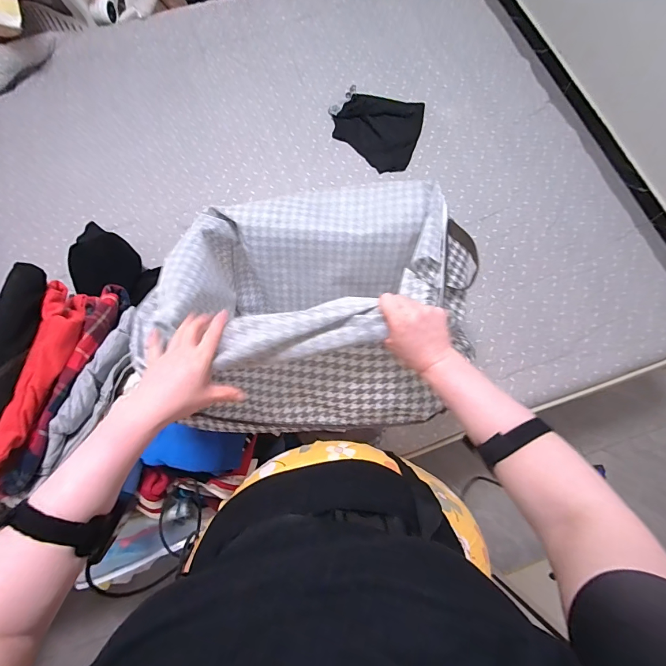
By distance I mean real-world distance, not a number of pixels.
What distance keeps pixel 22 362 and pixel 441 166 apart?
1.209 metres

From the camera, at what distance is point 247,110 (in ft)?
4.153

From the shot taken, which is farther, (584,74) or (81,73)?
(584,74)

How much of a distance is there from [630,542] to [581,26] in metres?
2.444

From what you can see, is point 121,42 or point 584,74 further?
point 584,74

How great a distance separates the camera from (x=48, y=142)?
129.5cm

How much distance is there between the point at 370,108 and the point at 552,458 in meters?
1.222

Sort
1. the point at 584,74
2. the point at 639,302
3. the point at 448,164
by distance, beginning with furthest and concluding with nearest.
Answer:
the point at 584,74
the point at 448,164
the point at 639,302

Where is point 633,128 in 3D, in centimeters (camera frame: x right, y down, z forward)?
(145.0, -98.6, 174.6)

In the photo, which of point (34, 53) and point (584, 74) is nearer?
point (34, 53)

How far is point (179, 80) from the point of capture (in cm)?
132.1

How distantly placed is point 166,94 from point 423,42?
953 millimetres

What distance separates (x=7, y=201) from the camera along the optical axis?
124.1cm

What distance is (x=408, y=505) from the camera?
0.384 m

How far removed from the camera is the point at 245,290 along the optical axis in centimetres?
89.3

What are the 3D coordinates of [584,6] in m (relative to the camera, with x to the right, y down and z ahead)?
(1.209, -1.569, 1.738)

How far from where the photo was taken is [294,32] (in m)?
1.352

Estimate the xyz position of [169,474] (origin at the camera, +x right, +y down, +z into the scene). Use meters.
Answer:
(-0.337, 0.293, 0.750)

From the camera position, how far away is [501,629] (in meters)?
0.282

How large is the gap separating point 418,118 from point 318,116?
0.338 meters

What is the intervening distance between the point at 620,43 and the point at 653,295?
1.442m

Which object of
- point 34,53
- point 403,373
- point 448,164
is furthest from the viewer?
point 34,53

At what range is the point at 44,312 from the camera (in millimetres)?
699
